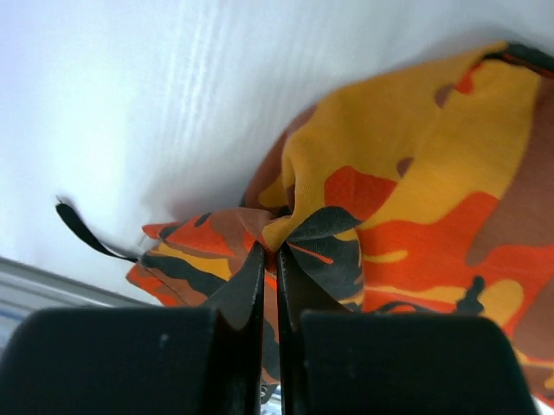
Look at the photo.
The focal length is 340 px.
Q1. Q: how far are the fingertips from the black strap at x=66, y=212?
A1. 17.4 centimeters

